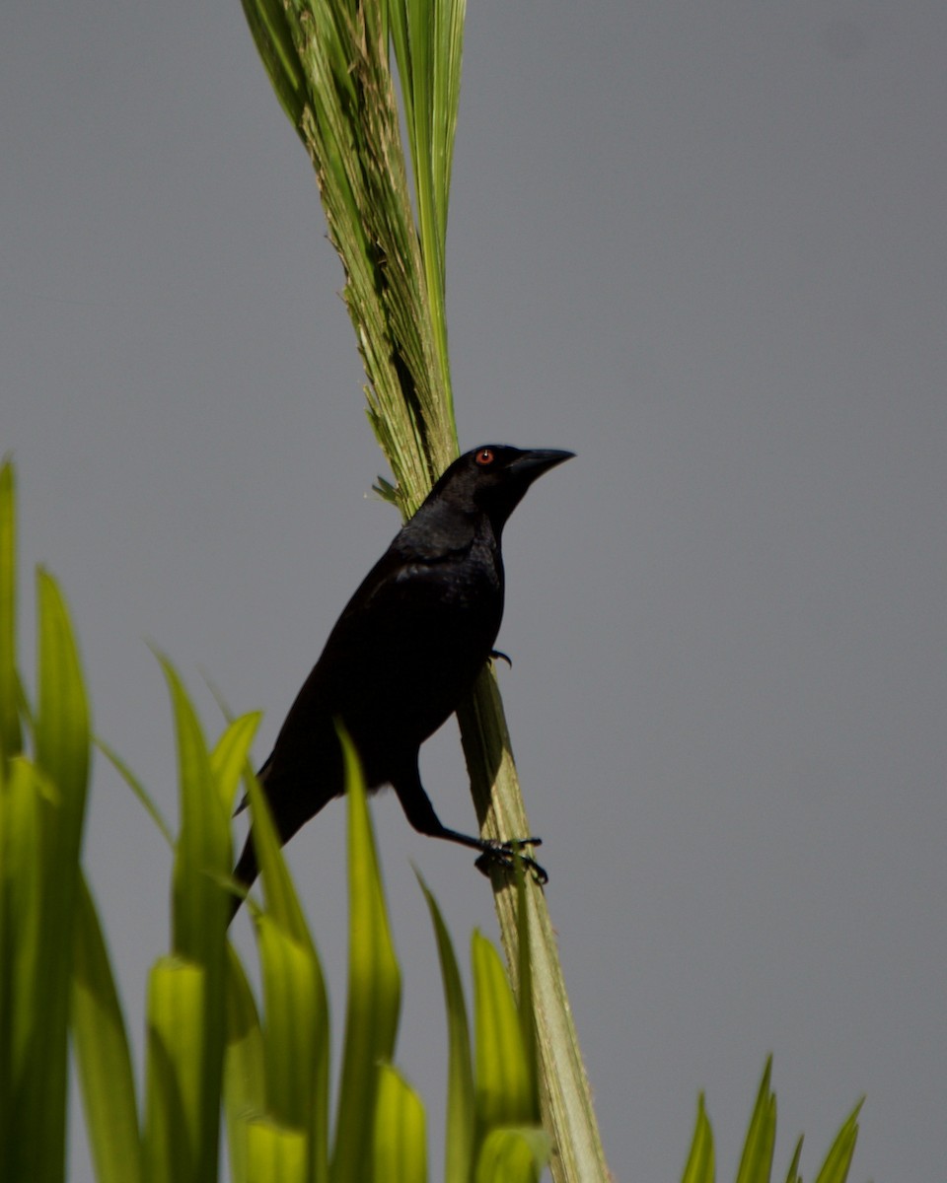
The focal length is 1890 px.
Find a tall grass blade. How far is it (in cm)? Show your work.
Pixel: (497, 1043)
Opposite edges: (478, 933), (507, 1124)
Apparent size = sqrt((507 - 478)^2 + (1124 - 933)^2) = 193 px
True size ≈ 9.2 cm
Distance from the camera = focal length * true size / apparent size = 1890 * 9.2 / 193 = 90.1 cm
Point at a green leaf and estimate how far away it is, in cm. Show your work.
Pixel: (295, 1036)
Opposite edges: (266, 913), (316, 1176)
Apparent size = sqrt((316 - 266)^2 + (1176 - 913)^2) = 268 px
True size ≈ 12.6 cm
Distance from the camera = focal length * true size / apparent size = 1890 * 12.6 / 268 = 88.9 cm
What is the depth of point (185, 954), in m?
0.896
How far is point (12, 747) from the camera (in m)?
0.889
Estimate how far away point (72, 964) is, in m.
0.887
